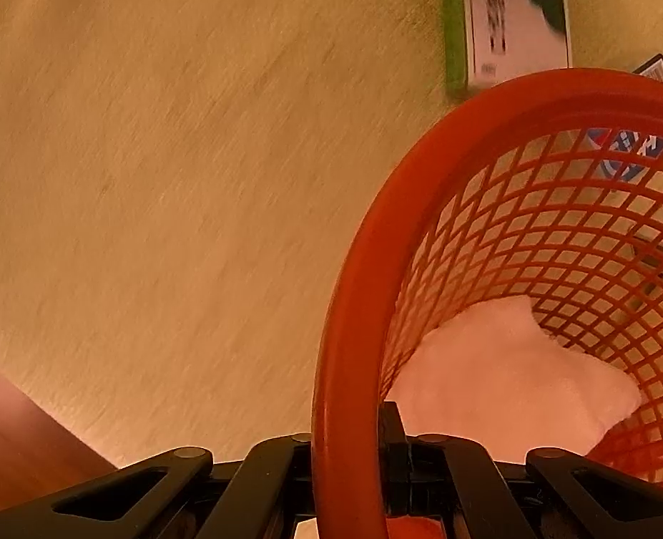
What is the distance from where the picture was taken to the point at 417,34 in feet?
0.817

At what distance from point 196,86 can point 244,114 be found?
0.083 feet

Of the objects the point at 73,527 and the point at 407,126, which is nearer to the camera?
the point at 73,527

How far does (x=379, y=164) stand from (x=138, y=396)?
0.156m

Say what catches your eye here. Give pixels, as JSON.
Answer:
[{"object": "white cloth", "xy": [509, 371]}]

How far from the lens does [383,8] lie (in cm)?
24.2

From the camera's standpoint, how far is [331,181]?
9.67 inches

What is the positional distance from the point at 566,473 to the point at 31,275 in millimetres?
226

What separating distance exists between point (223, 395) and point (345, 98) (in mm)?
149

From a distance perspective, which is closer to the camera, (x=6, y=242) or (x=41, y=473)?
(x=6, y=242)

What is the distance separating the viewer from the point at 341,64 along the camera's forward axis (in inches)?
9.45

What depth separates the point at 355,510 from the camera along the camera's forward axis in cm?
8.0

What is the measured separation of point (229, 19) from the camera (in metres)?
0.223

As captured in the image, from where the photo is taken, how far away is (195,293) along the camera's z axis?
0.235 m

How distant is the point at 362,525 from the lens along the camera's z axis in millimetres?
79

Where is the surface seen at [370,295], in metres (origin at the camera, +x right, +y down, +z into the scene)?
(0.007, 0.005, 0.096)

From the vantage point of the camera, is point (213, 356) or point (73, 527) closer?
point (73, 527)

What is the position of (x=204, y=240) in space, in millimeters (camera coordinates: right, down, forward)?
(-56, -13, 233)
